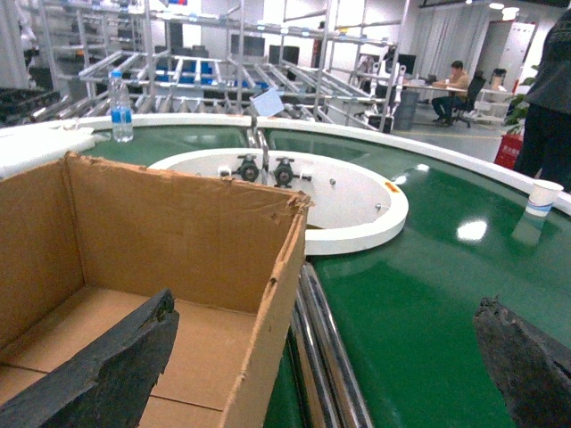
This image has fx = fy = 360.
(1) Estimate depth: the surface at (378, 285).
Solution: 0.624 metres.
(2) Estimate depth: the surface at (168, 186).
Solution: 0.425 metres.
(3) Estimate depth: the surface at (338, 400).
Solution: 0.405 metres.
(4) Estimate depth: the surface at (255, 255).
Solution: 0.443 metres.
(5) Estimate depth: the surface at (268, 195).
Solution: 0.408 metres.
